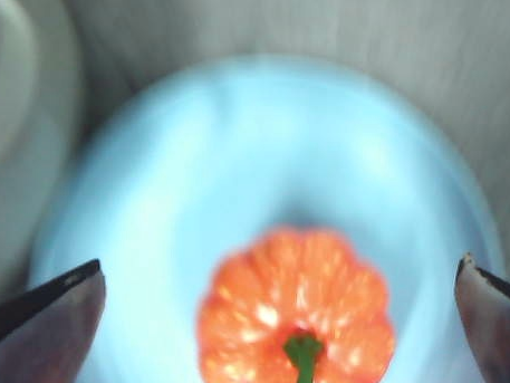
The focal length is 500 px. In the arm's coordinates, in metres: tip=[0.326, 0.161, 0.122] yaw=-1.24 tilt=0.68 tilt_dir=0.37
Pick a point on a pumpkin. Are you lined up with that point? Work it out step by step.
Pumpkin: pixel (296, 338)
Spot straight below the gripper: (285, 290)
Offset right in the picture ≈ 0.005 m
Offset up in the picture ≈ -0.016 m
Picture right, in the arm's axes = (cos(yaw), sin(yaw)) = (cos(-1.24), sin(-1.24)) = (0.325, -0.946)
Picture up, in the arm's axes = (-sin(yaw), cos(yaw)) = (0.946, 0.325)
Move = offset right × picture right + offset up × picture up = 0.005 × (0.325, -0.946) + (-0.016) × (0.946, 0.325) = (-0.014, -0.010) m
Target = tip + move = (0.326, 0.161) + (-0.014, -0.010) = (0.312, 0.151) m
Length of the move = √((-0.014)² + (-0.010)²) = 0.017 m
Lined up (within 0.02 m)? 0.017 < 0.02, so yes
